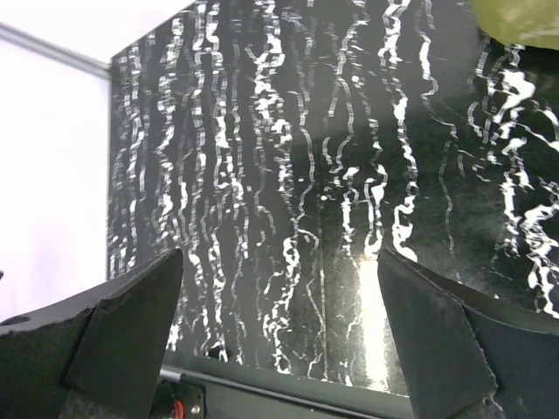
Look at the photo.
Checking: how far is pixel x=146, y=379 from my camera right now? Round it. Spell it out.
Answer:
four inches
Measure how far pixel x=387, y=348 and pixel x=204, y=326 are from each other. Round it. Spell it out.
Answer:
thirteen inches
Estimate how far from the lens pixel x=96, y=216 is. Round it. Spell it out.
Answer:
thirty-four inches
What's the depth of pixel x=369, y=195 in this frame? Round it. Spell it out.
Answer:
eighteen inches
what's the real distance pixel x=369, y=195 to pixel x=454, y=113
Round it. Spell it out.
Answer:
six inches
Roughly how far is pixel x=146, y=379 from pixel x=369, y=367 in the actual scene? Round it. Spell it out.
Answer:
fifteen inches
closest to cam between pixel x=204, y=326 and pixel x=387, y=348?
Answer:
pixel x=387, y=348
how about pixel x=369, y=367, is it farther than 25 inches from the camera
Answer:
no
